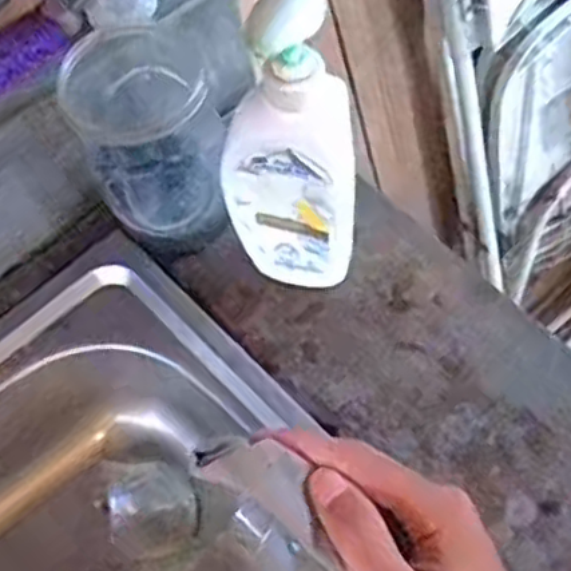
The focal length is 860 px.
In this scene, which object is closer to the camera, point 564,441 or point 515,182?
point 564,441

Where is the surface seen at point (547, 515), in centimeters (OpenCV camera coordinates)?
(16.9, 14.8, 54.3)

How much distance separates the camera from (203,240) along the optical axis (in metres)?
0.653

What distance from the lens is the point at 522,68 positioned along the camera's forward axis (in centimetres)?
93.6

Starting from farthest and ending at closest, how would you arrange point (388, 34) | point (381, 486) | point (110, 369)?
point (388, 34) → point (110, 369) → point (381, 486)

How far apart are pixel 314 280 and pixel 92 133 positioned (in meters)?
0.191

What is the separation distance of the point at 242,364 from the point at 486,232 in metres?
0.527

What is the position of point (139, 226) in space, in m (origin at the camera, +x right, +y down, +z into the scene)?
(-0.109, -0.044, 0.646)

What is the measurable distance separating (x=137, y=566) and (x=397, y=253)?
12.28 inches

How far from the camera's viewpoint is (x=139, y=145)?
0.582 m

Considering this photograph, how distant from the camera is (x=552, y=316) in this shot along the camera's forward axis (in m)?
1.604

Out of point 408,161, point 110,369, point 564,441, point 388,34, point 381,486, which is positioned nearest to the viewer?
point 381,486

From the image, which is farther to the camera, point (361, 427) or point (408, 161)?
point (408, 161)

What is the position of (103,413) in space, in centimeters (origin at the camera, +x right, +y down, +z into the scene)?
(-14.5, 10.3, 68.8)

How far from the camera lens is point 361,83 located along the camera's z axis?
917 millimetres

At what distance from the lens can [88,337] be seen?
0.661 metres

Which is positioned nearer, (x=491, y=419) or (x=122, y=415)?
(x=491, y=419)

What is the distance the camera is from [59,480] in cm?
67.8

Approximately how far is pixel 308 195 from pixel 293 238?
0.051 m

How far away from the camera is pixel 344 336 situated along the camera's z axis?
62.7 centimetres

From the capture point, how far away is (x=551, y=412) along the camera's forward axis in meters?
0.579

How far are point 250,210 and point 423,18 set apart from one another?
16.03 inches
